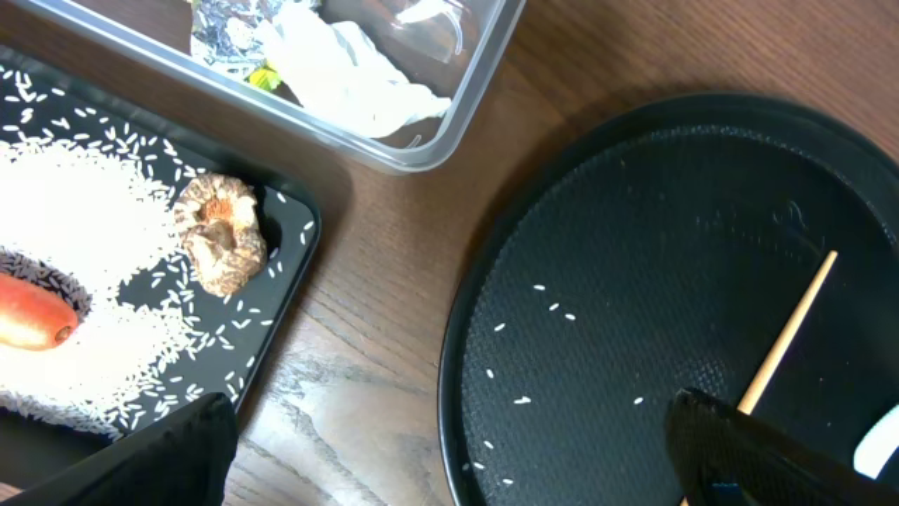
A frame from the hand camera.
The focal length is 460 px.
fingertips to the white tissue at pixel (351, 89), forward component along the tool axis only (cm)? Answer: 18.7 cm
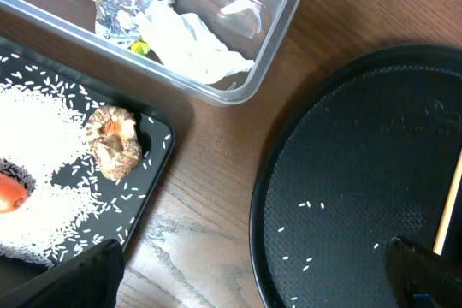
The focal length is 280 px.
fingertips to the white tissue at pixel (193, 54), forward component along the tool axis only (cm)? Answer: 18.8 cm
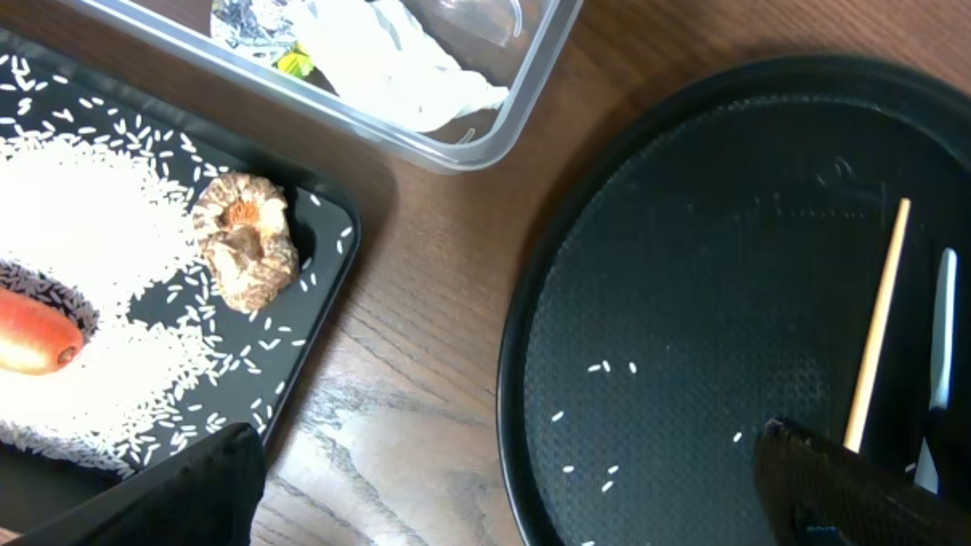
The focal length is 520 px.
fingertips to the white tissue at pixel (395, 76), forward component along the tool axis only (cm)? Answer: 18.8 cm
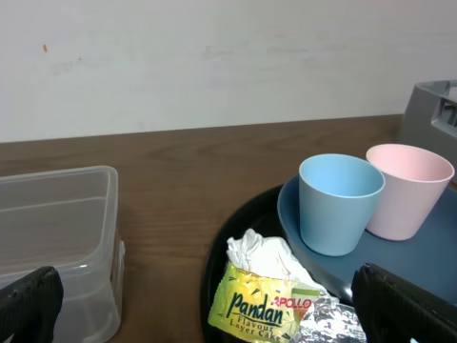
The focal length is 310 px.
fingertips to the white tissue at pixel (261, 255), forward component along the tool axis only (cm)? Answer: 14.1 cm
